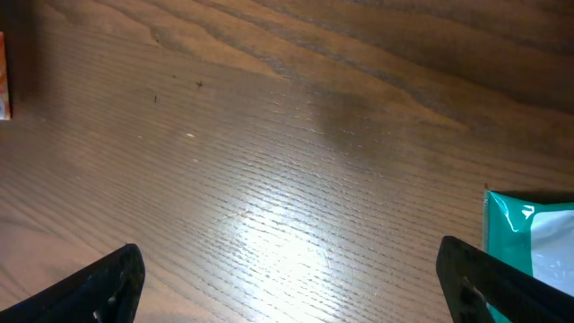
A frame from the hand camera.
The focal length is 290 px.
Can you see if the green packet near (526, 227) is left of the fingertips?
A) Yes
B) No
B) No
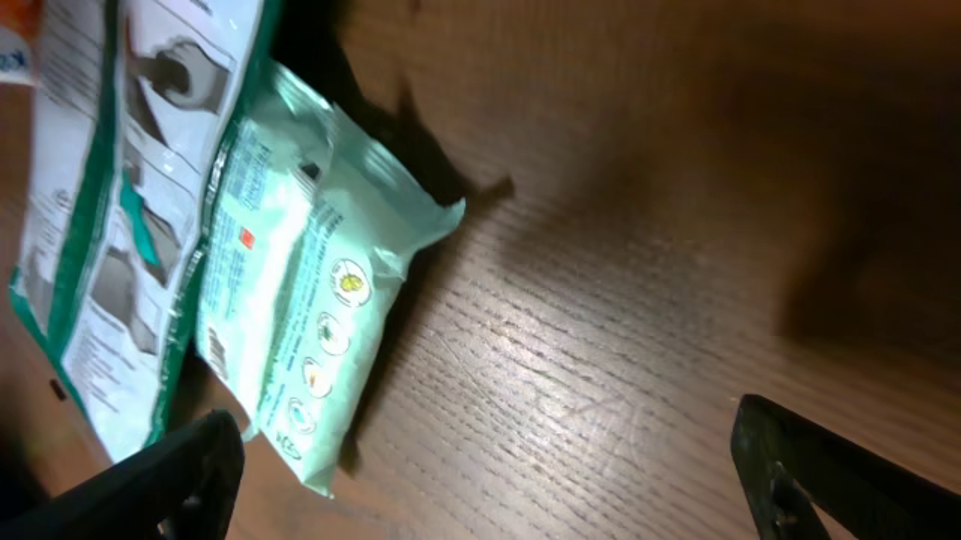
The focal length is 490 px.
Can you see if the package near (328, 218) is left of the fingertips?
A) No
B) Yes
B) Yes
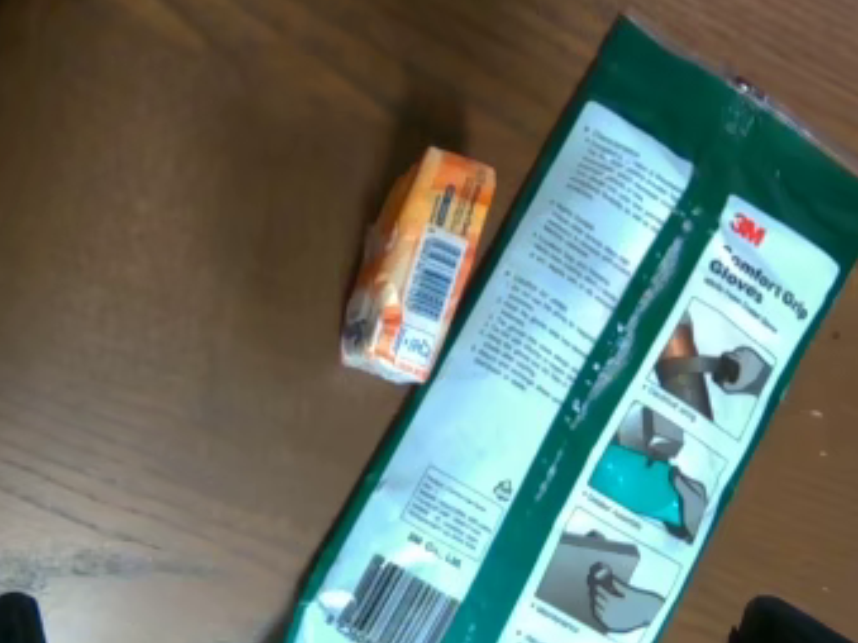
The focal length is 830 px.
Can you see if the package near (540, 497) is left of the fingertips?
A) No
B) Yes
A) No
